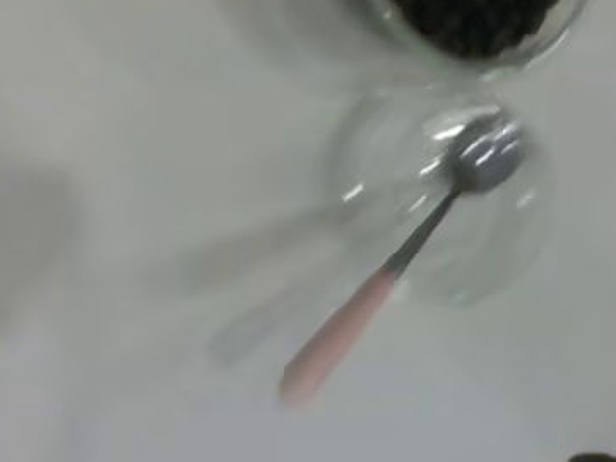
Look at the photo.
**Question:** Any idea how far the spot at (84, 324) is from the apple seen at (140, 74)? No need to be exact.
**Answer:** I don't see the apple anywhere in the frame.

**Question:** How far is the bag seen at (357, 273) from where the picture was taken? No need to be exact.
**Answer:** I don't see any bag in this image.

**Question:** How far from the camera would you say the spoon seen at (394, 272) is? No need to be exact.
**Answer:** 0.39 m

**Question:** How far is the spot at (132, 141) from where the picture was taken? No need to be exact.
**Answer:** 0.35 m

**Question:** How far from the spot at (418, 372) is the spot at (298, 368)? No need to be exact.
**Answer:** 0.05 m

